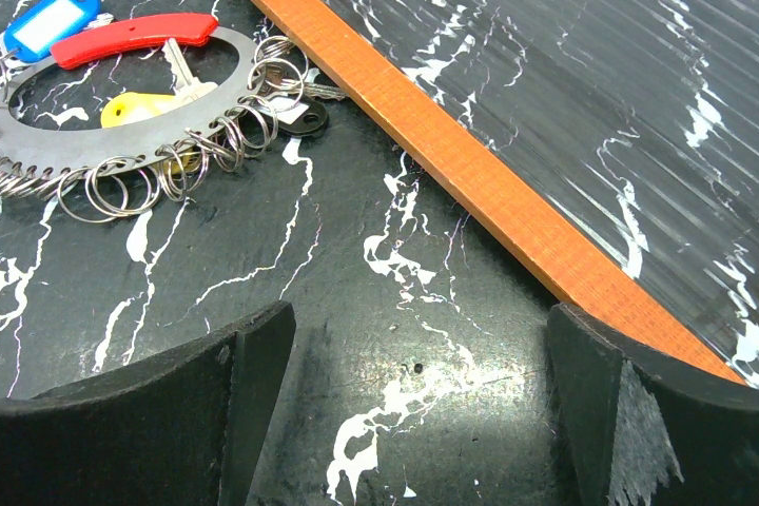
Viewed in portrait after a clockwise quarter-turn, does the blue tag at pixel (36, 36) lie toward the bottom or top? Top
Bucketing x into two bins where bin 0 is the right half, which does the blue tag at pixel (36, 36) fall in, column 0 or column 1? Column 1
